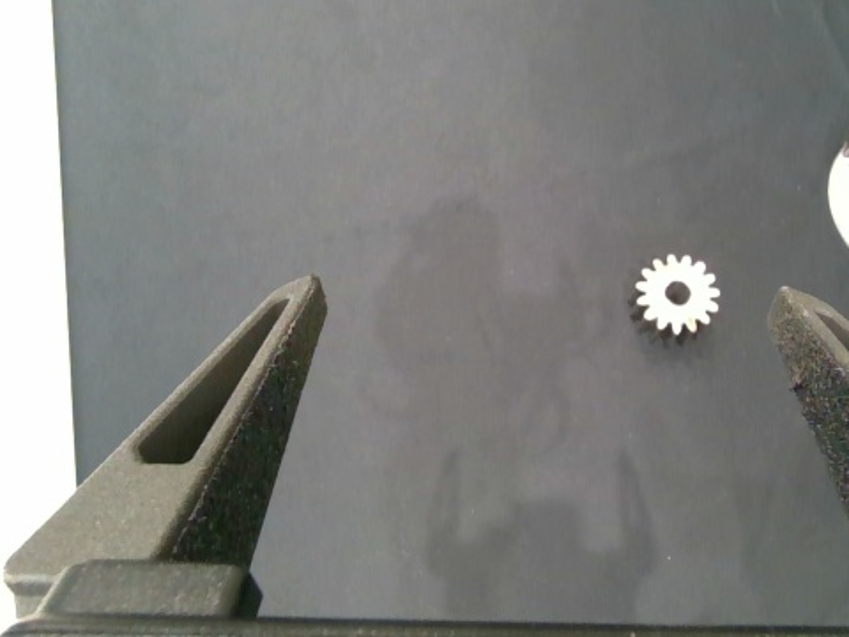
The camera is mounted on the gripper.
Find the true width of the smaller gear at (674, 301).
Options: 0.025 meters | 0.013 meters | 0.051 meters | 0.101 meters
0.051 meters

